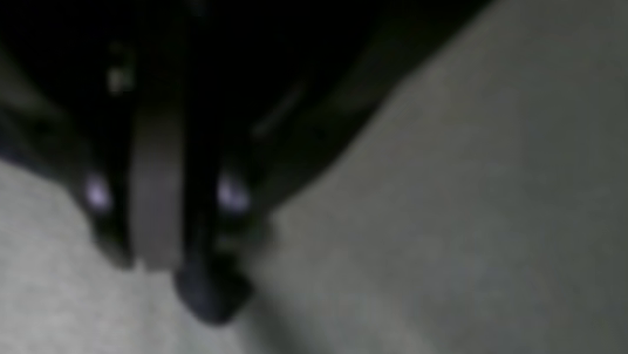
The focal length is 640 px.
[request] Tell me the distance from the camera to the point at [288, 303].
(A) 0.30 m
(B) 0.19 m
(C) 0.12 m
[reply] (C)
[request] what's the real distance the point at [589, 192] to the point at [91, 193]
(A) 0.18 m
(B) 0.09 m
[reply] (B)
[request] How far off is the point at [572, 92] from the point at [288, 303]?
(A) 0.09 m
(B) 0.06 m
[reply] (B)
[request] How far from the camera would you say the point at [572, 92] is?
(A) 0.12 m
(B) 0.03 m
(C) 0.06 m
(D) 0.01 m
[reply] (A)
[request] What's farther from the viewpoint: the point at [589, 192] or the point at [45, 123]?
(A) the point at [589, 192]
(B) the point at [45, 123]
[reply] (A)
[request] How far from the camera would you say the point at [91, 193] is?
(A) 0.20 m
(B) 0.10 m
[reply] (B)
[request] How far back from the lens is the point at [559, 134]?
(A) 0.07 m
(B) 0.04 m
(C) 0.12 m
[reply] (C)
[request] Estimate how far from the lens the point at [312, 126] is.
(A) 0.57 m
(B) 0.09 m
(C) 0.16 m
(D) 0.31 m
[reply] (B)
